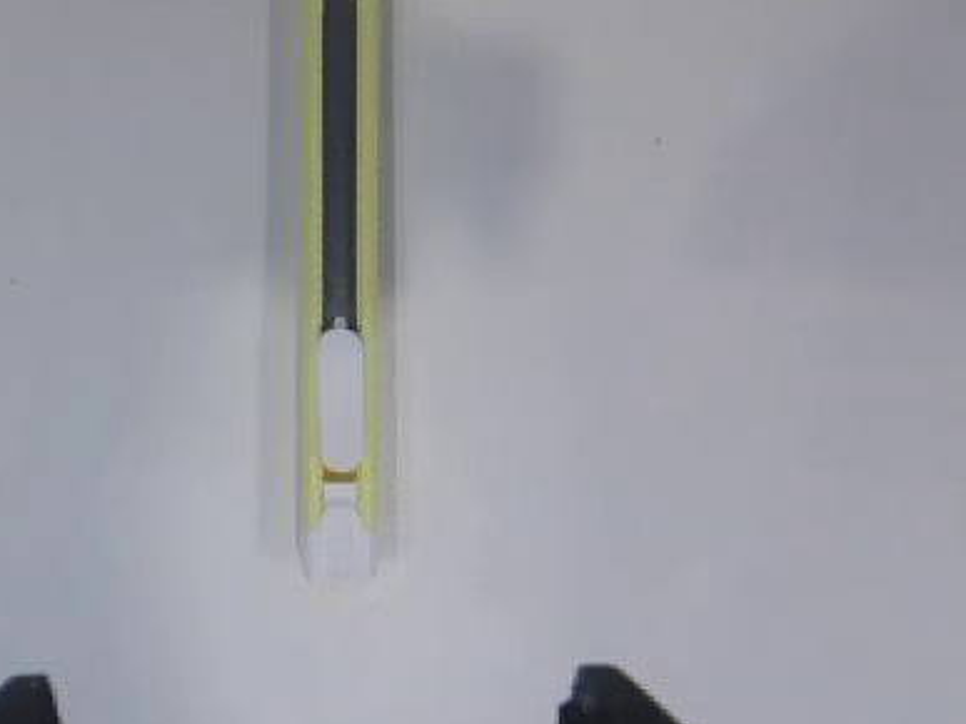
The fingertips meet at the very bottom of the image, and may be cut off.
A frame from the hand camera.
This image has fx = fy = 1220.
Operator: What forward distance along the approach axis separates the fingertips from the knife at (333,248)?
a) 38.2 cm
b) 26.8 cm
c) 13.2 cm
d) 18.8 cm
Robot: c
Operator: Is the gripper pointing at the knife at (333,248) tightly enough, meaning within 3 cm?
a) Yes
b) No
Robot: a
